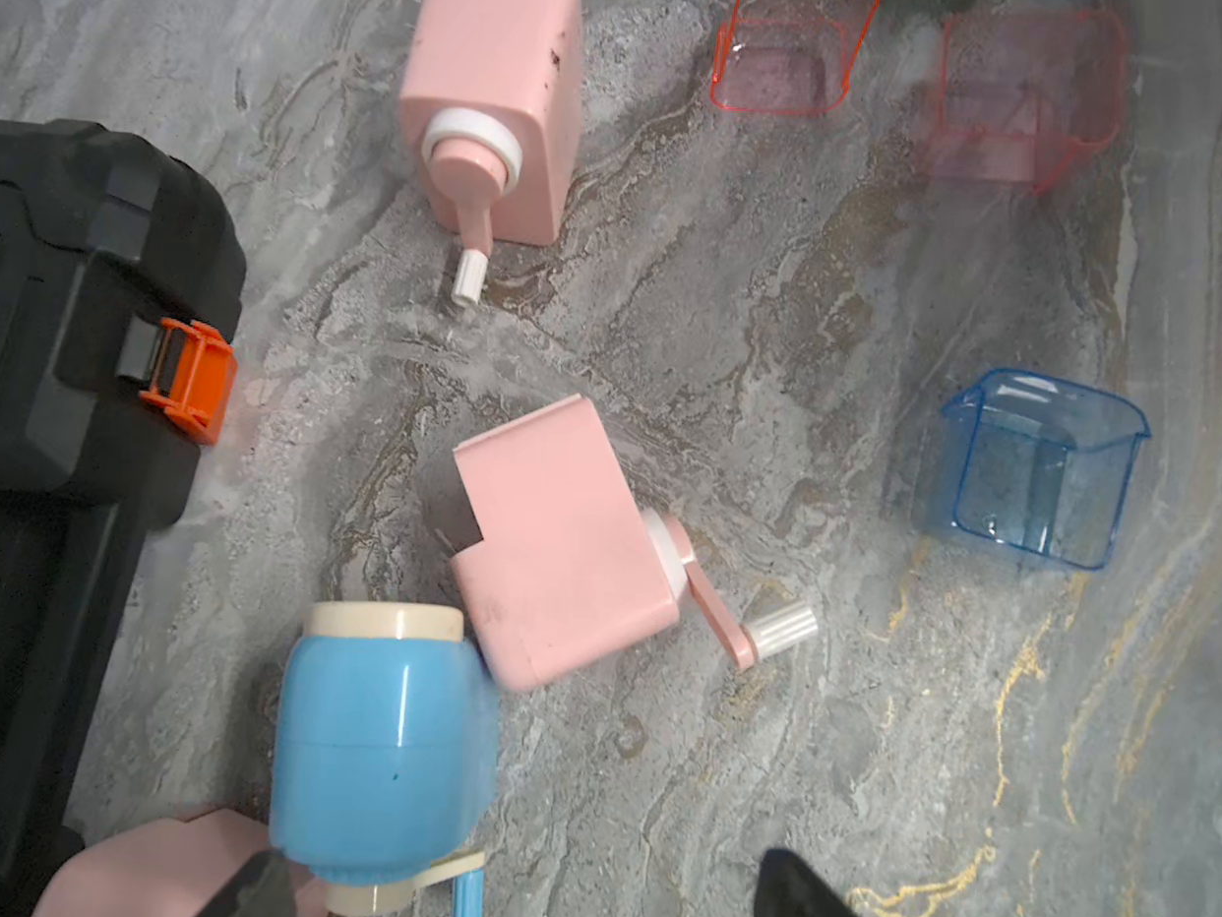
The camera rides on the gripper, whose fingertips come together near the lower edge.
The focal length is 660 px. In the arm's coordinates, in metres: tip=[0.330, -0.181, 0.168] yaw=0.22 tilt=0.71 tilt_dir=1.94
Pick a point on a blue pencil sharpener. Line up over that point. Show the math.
Blue pencil sharpener: at (385, 737)
Going straight down, the gripper lands at: (583, 763)
Gap right in the picture ≈ -0.049 m
Gap up in the picture ≈ 0.015 m
Picture right, in the arm's axes = (cos(yaw), sin(yaw)) = (cos(0.22), sin(0.22)) = (0.976, 0.218)
Picture up, in the arm's axes = (-sin(yaw), cos(yaw)) = (-0.218, 0.976)
Move = gap right × picture right + gap up × picture up = -0.049 × (0.976, 0.218) + 0.015 × (-0.218, 0.976) = (-0.051, 0.004) m
New position = tip + move = (0.330, -0.181) + (-0.051, 0.004) = (0.279, -0.177) m
Length of the move = √((-0.051)² + 0.004²) = 0.051 m
Lined up to begin with (within 0.02 m)? 0.051 ≥ 0.02, so no
